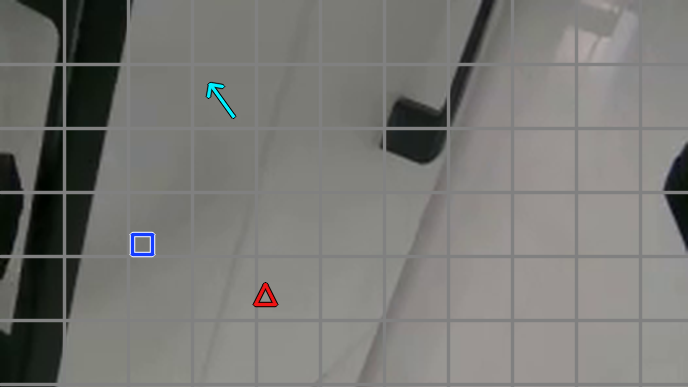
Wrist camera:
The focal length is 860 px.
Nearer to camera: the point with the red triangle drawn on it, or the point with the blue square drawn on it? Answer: point with the blue square drawn on it
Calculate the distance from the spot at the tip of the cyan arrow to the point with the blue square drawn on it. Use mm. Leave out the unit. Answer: 46
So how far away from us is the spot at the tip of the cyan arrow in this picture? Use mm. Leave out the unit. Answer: 222
